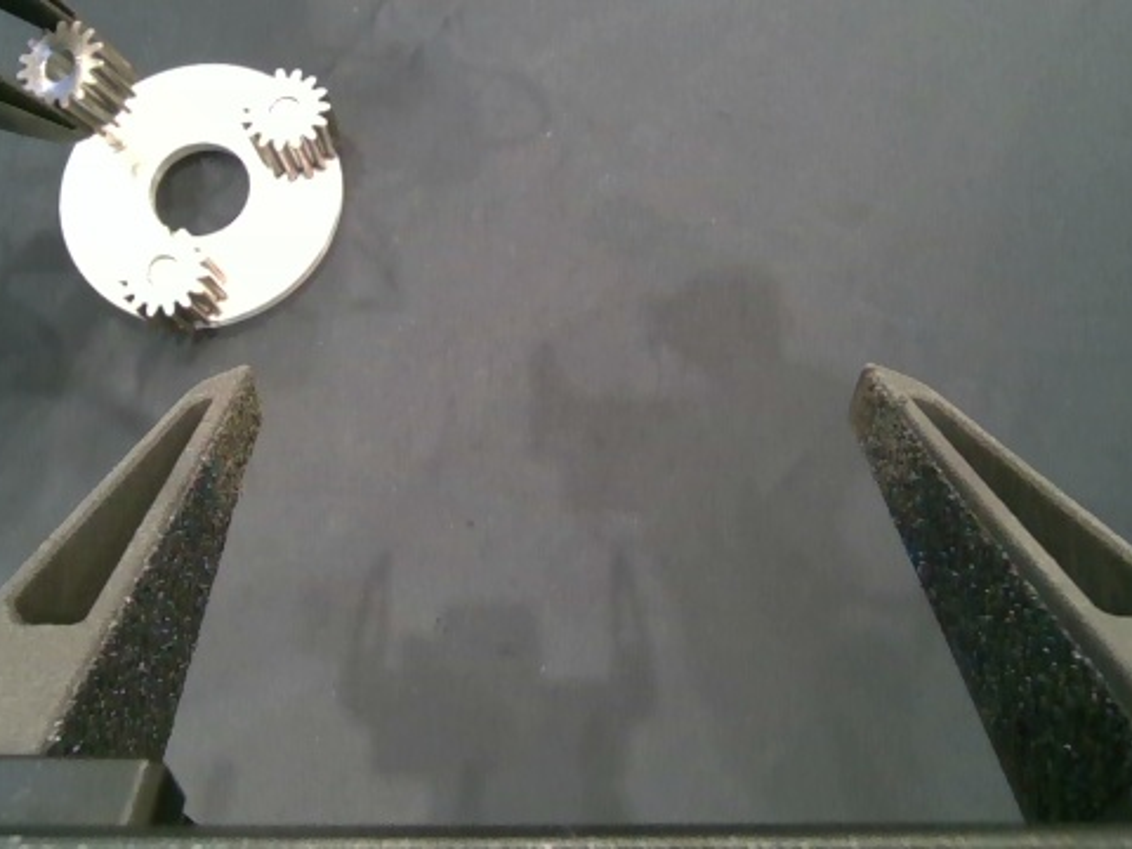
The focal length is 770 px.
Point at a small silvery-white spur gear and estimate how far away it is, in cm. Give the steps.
Position in the image: (173, 286)
Opposite edges: (149, 257), (210, 319)
Size in the image = √((210 − 149)² + (319 − 257)²) = 87 px
Physical size ≈ 4.1 cm
Distance from the camera = focal length × physical size / size in the image = 770 × 4.1 / 87 = 36.3 cm
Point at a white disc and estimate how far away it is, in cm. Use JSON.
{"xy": [182, 119], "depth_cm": 37.5}
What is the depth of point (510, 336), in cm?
36.3
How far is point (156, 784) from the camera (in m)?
0.06
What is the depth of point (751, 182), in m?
0.38
